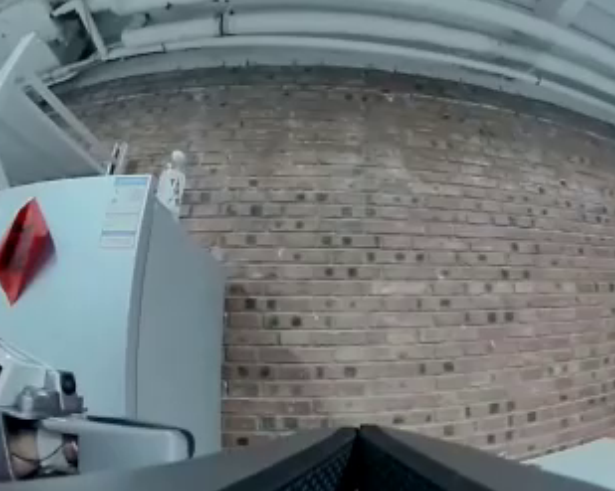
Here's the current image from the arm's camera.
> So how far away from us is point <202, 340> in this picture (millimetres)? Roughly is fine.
758 mm.
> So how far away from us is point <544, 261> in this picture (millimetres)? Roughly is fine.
1048 mm.
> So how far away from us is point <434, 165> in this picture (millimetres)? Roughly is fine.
1200 mm.
